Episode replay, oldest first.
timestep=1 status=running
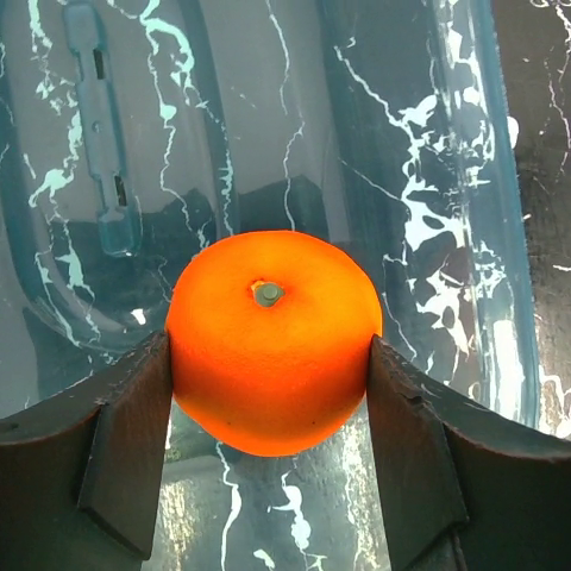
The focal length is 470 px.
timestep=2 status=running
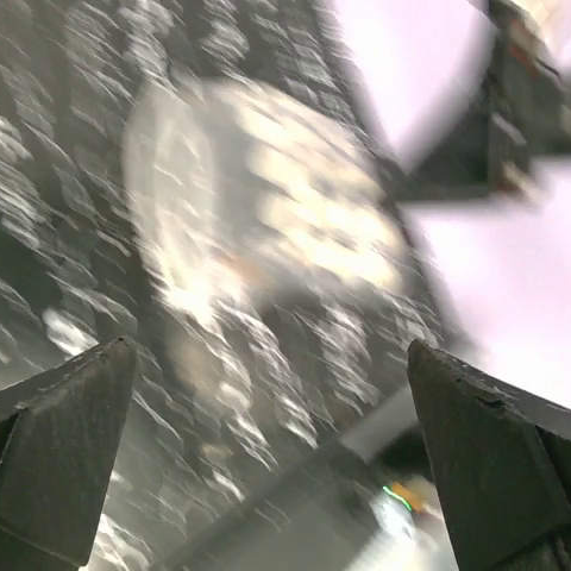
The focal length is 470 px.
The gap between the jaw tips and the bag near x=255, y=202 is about 0.43 meters.
